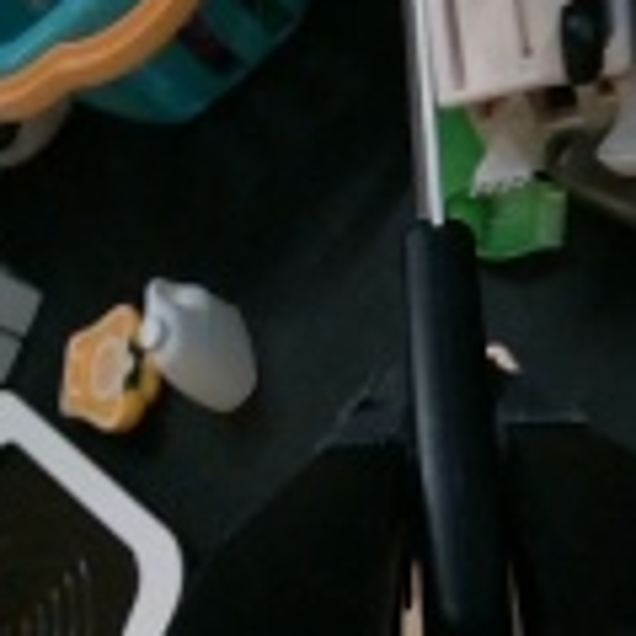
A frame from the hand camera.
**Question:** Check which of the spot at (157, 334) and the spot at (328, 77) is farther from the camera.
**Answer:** the spot at (328, 77)

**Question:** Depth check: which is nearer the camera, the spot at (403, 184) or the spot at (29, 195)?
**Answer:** the spot at (403, 184)

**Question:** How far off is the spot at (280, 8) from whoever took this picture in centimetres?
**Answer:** 47.3 cm

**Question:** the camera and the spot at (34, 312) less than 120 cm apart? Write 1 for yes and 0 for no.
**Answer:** 1

